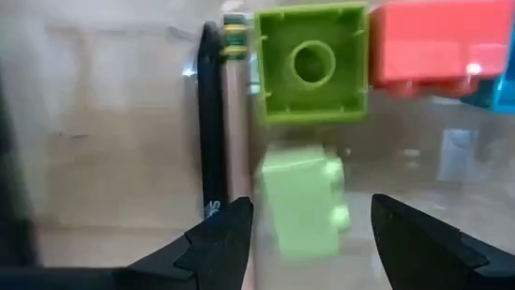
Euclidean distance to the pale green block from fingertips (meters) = 0.007
